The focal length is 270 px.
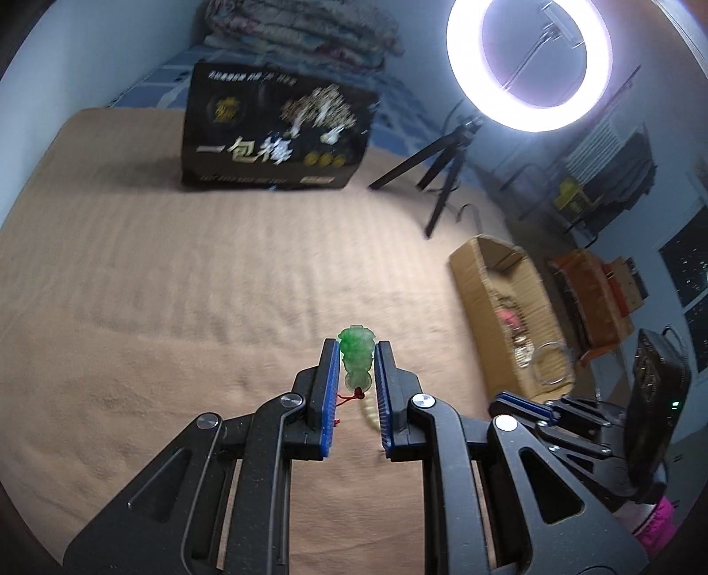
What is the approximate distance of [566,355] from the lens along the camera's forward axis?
13.24 inches

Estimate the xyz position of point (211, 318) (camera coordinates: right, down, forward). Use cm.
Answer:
(-12.8, 3.5, 21.9)

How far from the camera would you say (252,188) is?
31.9cm

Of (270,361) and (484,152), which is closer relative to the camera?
(270,361)

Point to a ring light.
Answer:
[529,62]

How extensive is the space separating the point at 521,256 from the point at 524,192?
2258 millimetres

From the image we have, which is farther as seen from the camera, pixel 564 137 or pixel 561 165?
pixel 561 165

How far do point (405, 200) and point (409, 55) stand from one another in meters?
1.358

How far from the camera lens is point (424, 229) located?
435 millimetres

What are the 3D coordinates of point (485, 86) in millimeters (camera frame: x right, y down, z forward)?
(170, -250, 259)

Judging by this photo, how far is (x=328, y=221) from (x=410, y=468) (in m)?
0.305

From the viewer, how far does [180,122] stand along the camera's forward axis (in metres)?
0.324

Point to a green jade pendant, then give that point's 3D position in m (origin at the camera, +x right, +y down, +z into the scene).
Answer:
(358, 359), at (0.002, 0.035, 0.116)

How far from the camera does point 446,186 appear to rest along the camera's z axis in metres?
0.390

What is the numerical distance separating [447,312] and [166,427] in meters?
0.345

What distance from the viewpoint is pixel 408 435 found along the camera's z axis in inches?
2.76

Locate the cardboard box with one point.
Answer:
[480, 282]

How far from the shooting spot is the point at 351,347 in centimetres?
11.8

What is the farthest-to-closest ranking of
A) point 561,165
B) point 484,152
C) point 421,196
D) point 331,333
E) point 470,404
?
1. point 484,152
2. point 561,165
3. point 421,196
4. point 470,404
5. point 331,333

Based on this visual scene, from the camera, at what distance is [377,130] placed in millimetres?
617
